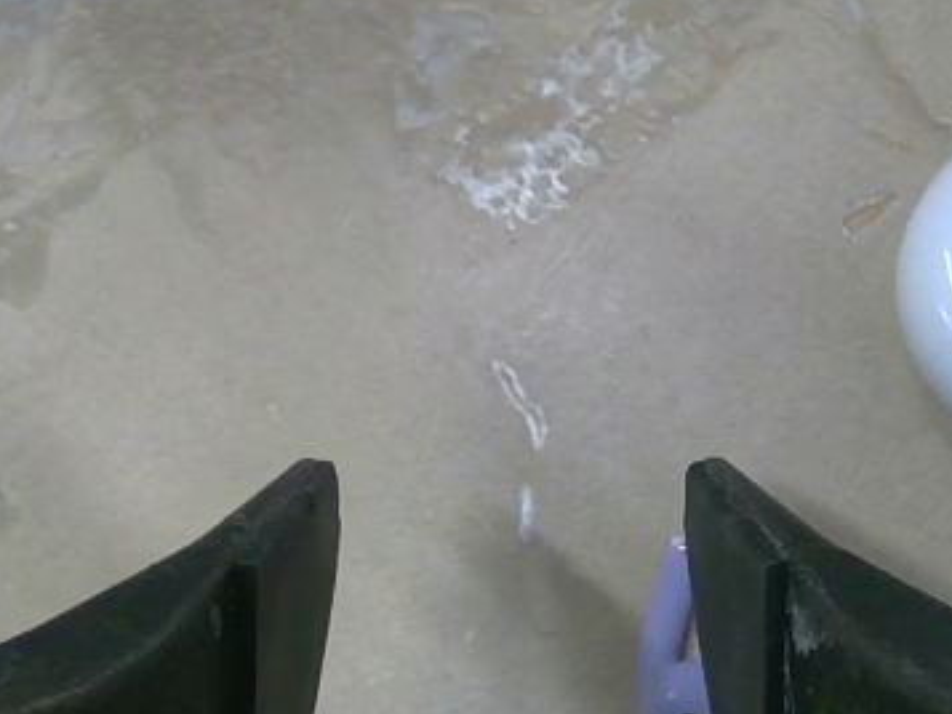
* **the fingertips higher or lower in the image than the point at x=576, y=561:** higher
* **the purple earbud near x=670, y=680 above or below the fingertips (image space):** below
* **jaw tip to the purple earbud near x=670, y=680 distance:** 1.6 inches
